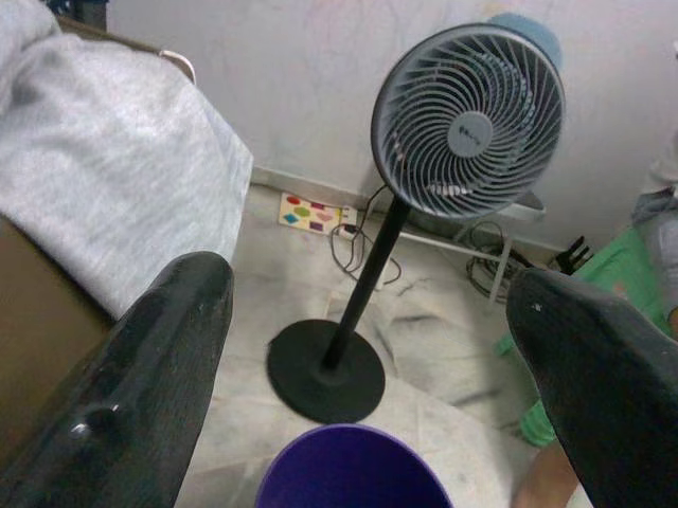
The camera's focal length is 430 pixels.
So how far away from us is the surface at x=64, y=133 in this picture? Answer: 0.189 m
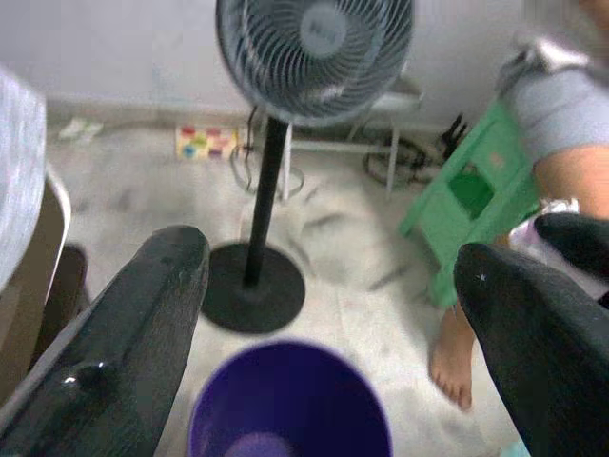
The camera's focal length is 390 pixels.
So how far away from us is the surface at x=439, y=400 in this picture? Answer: 0.906 m
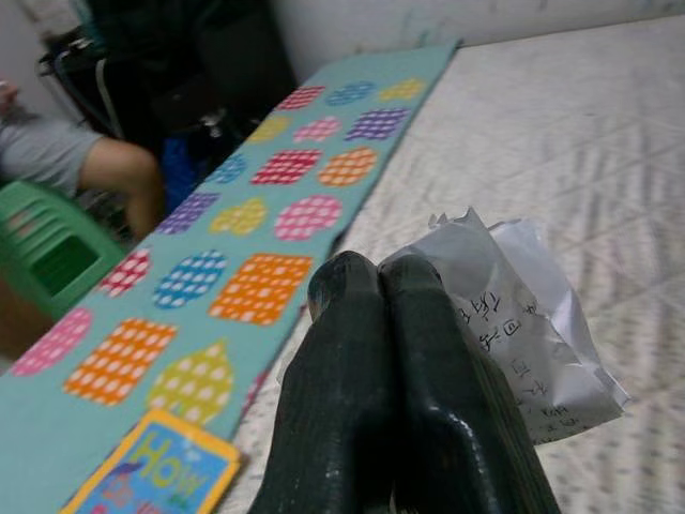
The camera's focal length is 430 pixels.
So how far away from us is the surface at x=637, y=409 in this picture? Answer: 0.392 m
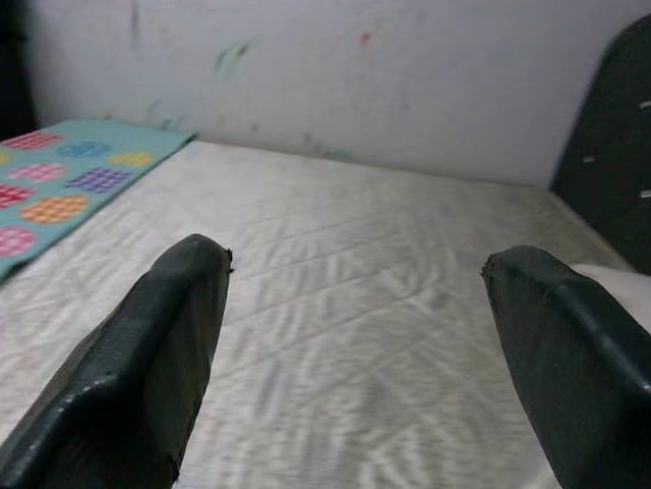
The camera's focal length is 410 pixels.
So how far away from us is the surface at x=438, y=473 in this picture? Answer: 0.486 m
